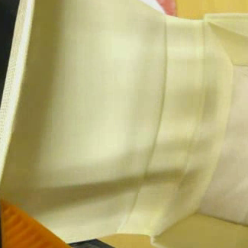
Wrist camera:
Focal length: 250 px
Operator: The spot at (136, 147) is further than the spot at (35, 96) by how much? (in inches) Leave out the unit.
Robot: 3
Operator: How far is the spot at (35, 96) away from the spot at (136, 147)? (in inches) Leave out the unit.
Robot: 5
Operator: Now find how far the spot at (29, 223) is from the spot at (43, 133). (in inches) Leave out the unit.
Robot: 3
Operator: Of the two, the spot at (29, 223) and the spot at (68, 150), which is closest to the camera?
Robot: spot at (29, 223)
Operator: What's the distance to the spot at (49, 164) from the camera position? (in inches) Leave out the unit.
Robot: 7
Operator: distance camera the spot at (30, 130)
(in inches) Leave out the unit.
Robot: 6
